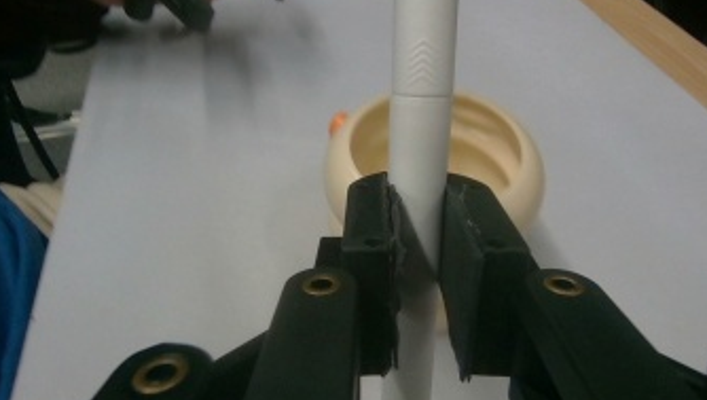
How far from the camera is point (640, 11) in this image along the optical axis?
0.494 m

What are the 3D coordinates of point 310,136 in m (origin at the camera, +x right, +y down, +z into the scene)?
(-0.033, -0.049, 0.358)

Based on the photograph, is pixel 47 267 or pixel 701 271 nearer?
pixel 701 271

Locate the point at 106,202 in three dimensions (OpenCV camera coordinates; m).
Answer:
(-0.171, 0.001, 0.325)

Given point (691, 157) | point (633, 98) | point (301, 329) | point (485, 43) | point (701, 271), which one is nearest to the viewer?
point (301, 329)

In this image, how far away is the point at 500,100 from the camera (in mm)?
376

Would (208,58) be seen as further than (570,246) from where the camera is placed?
Yes

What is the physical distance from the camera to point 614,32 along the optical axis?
43.7 cm

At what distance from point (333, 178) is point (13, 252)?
0.259m

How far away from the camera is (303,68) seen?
41.5 centimetres

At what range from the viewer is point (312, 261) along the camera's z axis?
0.286 m

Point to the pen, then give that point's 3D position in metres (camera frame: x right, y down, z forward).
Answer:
(426, 64), at (0.013, -0.025, 0.083)

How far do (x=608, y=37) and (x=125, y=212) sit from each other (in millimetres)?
449

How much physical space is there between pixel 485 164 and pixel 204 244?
182mm

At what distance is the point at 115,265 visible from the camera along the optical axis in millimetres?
291

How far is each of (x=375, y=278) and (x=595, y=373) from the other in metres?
0.035

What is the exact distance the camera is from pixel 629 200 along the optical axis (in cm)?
30.5

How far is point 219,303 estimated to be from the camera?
0.271 metres
